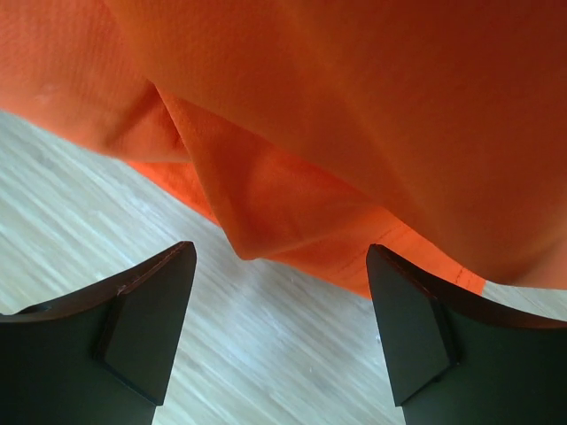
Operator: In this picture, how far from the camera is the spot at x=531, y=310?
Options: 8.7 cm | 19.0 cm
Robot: 19.0 cm
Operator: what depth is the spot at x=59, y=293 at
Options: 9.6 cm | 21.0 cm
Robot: 21.0 cm
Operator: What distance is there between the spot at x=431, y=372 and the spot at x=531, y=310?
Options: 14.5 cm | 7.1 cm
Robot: 14.5 cm
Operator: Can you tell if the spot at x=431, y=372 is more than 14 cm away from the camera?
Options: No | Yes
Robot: No
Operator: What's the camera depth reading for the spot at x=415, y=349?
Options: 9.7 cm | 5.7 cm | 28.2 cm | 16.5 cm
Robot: 9.7 cm
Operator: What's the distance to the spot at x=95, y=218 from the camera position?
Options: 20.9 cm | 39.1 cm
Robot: 20.9 cm
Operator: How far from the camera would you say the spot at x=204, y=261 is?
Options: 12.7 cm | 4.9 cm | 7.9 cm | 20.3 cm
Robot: 20.3 cm
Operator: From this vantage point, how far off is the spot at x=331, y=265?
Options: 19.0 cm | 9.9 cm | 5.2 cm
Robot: 19.0 cm
